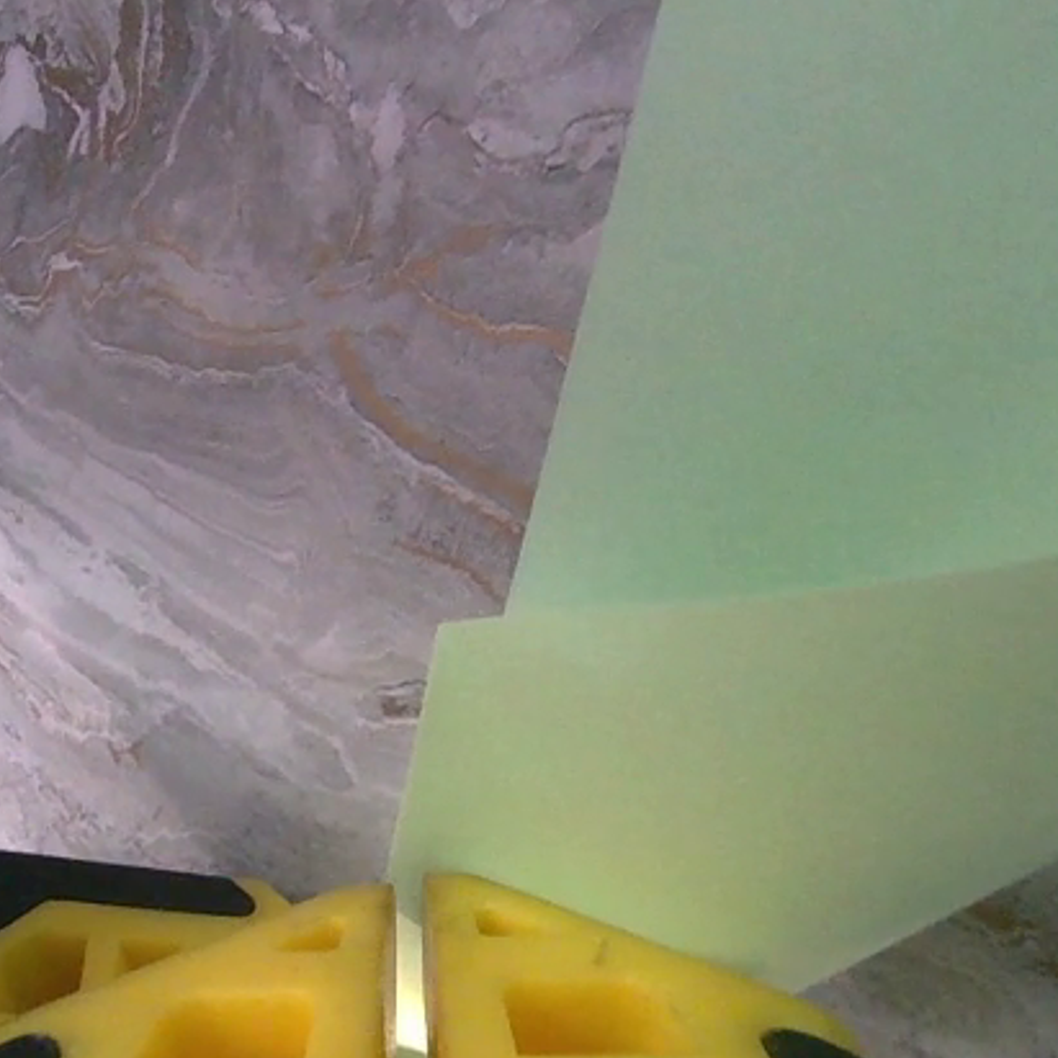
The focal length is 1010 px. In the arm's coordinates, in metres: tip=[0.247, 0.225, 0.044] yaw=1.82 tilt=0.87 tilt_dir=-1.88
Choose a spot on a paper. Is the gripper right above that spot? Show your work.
Paper: at (855, 637)
Spot straight below the gripper: (590, 852)
Offset right in the picture ~ 0.029 m
Offset up in the picture ~ 0.027 m
Picture right, in the arm's axes = (cos(yaw), sin(yaw)) = (cos(1.82), sin(1.82)) = (-0.247, 0.969)
Picture up, in the arm's axes = (-sin(yaw), cos(yaw)) = (-0.969, -0.247)
Move = offset right * picture right + offset up * picture up = 0.029 * (-0.247, 0.969) + 0.027 * (-0.969, -0.247) = (-0.033, 0.021) m
Goal = tip + move = (0.247, 0.225) + (-0.033, 0.021) = (0.214, 0.246) m
Length of the move = sqrt((-0.033)**2 + 0.021**2) = 0.039 m
Lined up (within 0.02 m)? 0.039 >= 0.02, so no
